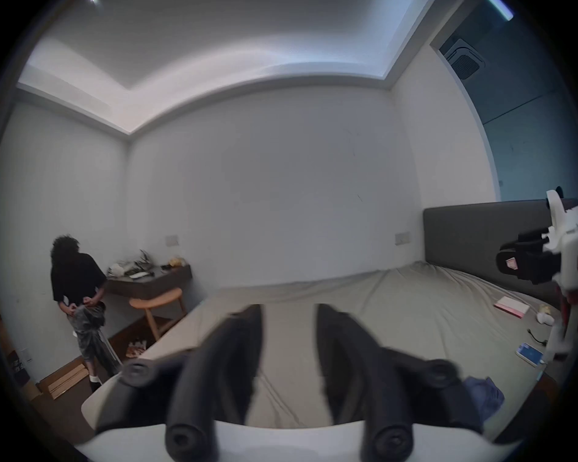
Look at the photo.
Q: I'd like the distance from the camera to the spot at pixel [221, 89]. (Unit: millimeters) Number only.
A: 1227
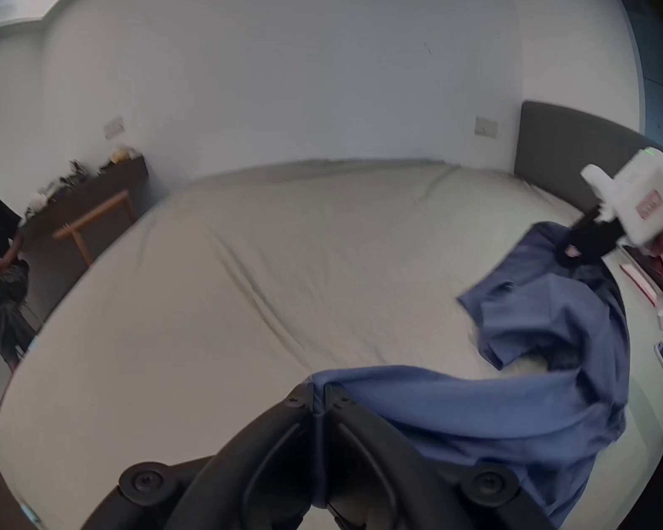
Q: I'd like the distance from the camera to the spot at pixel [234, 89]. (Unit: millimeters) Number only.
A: 920
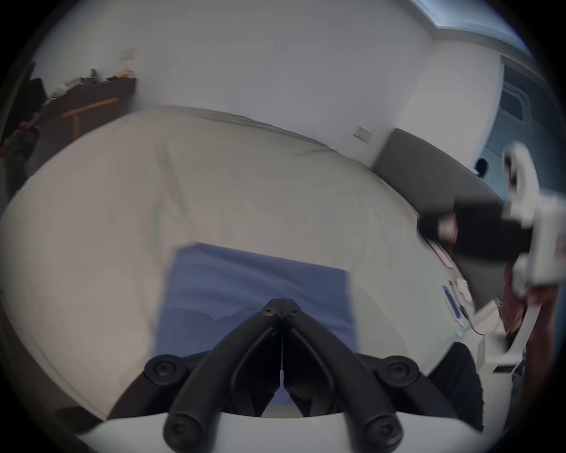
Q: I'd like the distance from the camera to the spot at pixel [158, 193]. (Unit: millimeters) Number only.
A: 267
